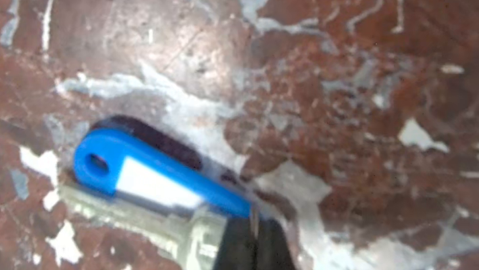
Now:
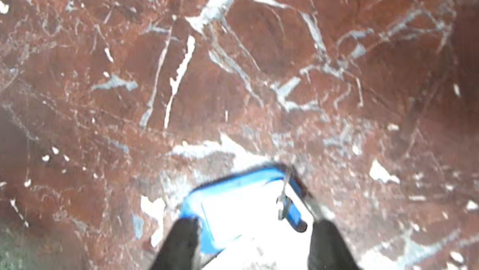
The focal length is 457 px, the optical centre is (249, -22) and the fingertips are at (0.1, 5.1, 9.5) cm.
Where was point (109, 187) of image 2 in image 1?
out of view
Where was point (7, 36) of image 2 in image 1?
out of view
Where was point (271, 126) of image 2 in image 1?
[231, 56]
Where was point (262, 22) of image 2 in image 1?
out of view
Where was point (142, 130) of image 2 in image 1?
[6, 52]
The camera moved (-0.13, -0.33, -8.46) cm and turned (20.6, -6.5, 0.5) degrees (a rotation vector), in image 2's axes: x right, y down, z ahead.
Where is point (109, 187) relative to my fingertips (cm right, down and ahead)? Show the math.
In image 1: out of view, so can't triangulate
Depth ≈ 18.8 cm
Right of the camera ≈ -5.8 cm
Down from the camera ≈ 8.0 cm
From the fingertips = (right, down, depth) - fingertips = (-5.8, 8.0, 18.8) - (0.1, 5.1, 9.5) = (-5.9, 2.9, 9.3) cm
Between the fingers? no
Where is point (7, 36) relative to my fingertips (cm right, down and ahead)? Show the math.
In image 1: out of view, so can't triangulate
Depth ≈ 20.7 cm
Right of the camera = (x - centre x) × depth / focal length = (7 - 249) × 20.7 / 457 = -11.0 cm
Down from the camera = (y - centre y) × depth / focal length = (36 - (-22)) × 20.7 / 457 = 2.6 cm
From the fingertips = (right, down, depth) - fingertips = (-11.0, 2.6, 20.7) - (0.1, 5.1, 9.5) = (-11.1, -2.5, 11.2) cm
Between the fingers? no
